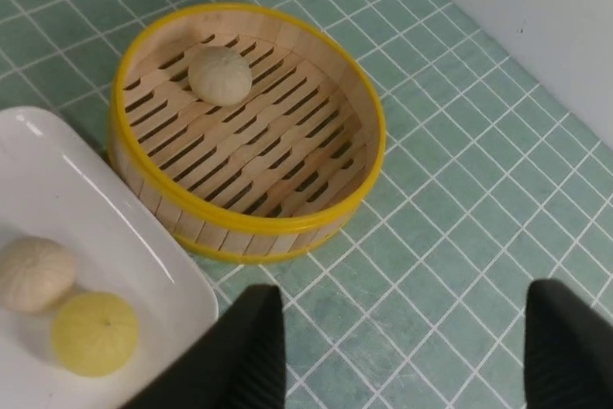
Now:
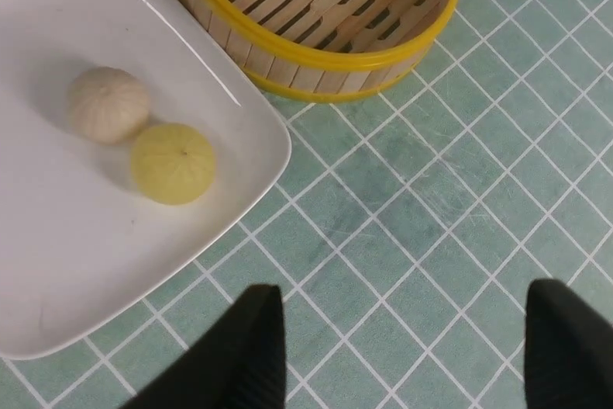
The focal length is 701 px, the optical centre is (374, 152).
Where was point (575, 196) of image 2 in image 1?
[500, 353]
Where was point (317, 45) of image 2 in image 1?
[247, 209]
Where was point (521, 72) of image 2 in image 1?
[445, 229]
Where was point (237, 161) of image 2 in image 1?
[163, 328]
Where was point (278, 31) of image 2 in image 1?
[208, 197]
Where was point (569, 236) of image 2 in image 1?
[497, 394]
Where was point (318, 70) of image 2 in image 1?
[247, 234]
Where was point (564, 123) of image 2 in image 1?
[487, 278]
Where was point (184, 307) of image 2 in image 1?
out of view
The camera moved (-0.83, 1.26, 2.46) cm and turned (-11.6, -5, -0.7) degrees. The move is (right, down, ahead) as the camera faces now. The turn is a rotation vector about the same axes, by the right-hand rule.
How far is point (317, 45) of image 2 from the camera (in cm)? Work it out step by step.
Match in image 1: (247, 209)
Lens distortion: small
Corrected for the turn = (247, 209) rotated by (11.6, 5, 0.7) degrees = (309, 65)
Parallax in y = 65 - 45 = 20 px
Pixels from centre = 65 - 152 = -87 px
Depth = (focal length · move down - pixels from centre · move ahead) / parallax = (701 · 1.26 - (-87) · 2.46) / 20 = (883.26 - (-214.02)) / 20 = 1097.28 / 20 = 54.9 cm
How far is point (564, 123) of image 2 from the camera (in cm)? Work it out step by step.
Match in image 1: (487, 278)
Lens distortion: small
Corrected for the turn = (487, 278) rotated by (11.6, 5, 0.7) degrees = (548, 137)
Parallax in x = 548 - 564 = -16 px
Pixels from centre = 548 - 374 = 174 px
Depth = (focal length · move right - pixels from centre · move ahead) / parallax = (701 · (-0.83) - 174 · 2.46) / (-16) = (-581.83 - 428.04) / (-16) = -1009.87 / (-16) = 63.1 cm
